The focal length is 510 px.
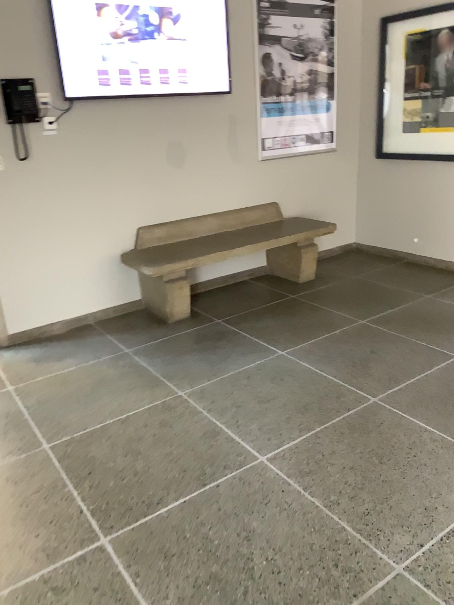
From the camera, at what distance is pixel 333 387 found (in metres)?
2.57

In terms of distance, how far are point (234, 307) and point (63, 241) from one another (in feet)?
4.20

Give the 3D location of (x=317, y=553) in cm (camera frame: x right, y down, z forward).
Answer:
(29, 83, 163)

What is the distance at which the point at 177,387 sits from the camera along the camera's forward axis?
2.67 meters

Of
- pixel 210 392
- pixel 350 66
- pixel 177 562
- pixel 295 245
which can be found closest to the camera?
pixel 177 562

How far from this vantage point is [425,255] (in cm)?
438

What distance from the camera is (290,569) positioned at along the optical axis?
1.58 metres

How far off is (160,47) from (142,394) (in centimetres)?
233

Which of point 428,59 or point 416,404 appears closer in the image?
point 416,404

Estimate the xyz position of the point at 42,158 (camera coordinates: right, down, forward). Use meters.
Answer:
(-1.16, -0.87, 3.20)

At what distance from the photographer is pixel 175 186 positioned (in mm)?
3807

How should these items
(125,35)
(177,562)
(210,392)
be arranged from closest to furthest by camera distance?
(177,562) < (210,392) < (125,35)

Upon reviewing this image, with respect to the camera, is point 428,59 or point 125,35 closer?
point 125,35

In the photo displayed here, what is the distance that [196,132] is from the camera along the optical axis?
3795 millimetres

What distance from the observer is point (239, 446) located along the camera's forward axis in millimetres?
2164

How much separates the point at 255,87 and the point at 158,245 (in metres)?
1.50

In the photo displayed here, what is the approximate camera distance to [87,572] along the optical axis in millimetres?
1603

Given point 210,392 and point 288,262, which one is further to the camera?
point 288,262

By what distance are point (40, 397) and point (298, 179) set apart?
2876 mm

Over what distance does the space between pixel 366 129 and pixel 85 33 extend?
260 cm

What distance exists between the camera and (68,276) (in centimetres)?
350

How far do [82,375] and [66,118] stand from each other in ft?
5.39

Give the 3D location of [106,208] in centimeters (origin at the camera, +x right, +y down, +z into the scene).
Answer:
(-84, -61, 354)
